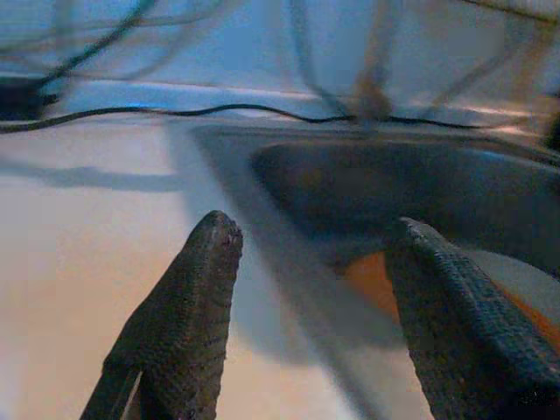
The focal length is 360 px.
From this vantage point, how far off is point x=348, y=118? -> Close to 0.543 m.
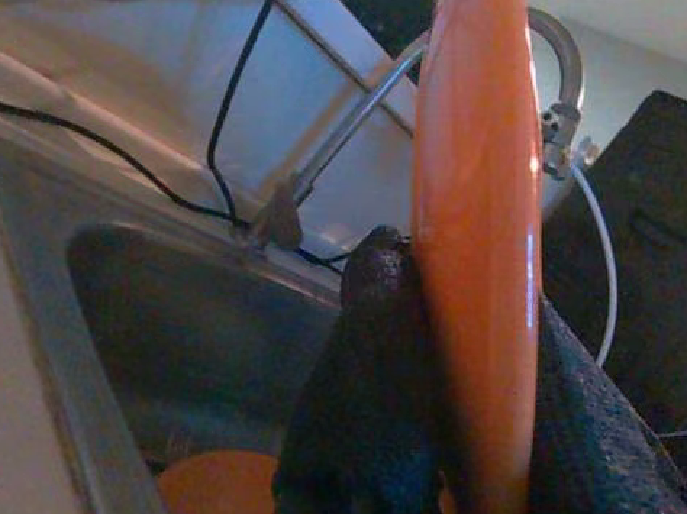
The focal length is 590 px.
From this vantage point, how far off is point x=564, y=146? -> Close to 0.446 m.
